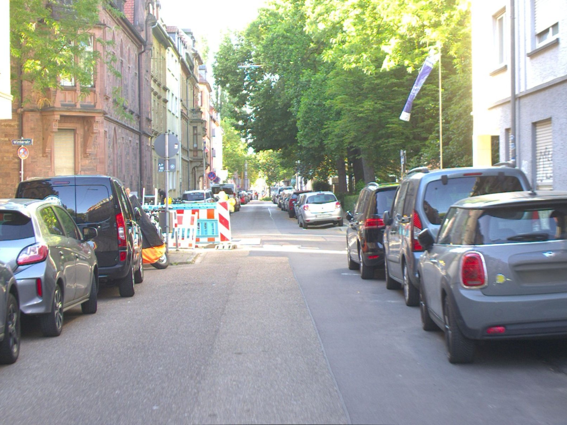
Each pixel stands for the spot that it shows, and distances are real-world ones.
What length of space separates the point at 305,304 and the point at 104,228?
298 cm

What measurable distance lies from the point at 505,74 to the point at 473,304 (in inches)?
748

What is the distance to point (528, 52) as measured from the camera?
1012 inches

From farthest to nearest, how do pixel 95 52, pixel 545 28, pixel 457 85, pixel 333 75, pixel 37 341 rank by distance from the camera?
1. pixel 333 75
2. pixel 457 85
3. pixel 95 52
4. pixel 545 28
5. pixel 37 341

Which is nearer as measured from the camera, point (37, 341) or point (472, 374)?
point (472, 374)

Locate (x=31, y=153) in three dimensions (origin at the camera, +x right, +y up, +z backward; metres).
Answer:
(-8.46, 1.97, -40.78)

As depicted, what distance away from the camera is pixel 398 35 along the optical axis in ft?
121

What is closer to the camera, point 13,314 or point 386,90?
point 13,314

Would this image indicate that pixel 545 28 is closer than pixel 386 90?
Yes

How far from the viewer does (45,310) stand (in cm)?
1250

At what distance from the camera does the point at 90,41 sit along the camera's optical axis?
4276cm

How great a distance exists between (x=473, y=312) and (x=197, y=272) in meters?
12.8

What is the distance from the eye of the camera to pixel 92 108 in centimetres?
4743

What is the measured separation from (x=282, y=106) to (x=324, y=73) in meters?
7.83

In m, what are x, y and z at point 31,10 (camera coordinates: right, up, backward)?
(-8.02, 6.37, -38.55)

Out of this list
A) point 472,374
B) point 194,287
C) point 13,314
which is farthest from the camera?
point 194,287

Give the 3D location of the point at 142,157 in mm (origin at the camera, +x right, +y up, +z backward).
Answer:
(-7142, 2800, -61668)

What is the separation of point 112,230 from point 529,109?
1167 cm

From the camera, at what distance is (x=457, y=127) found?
1982 inches

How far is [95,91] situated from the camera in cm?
4214

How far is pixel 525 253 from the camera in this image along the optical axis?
33.3 ft

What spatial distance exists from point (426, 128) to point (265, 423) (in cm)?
5044

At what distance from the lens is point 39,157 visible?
134 ft
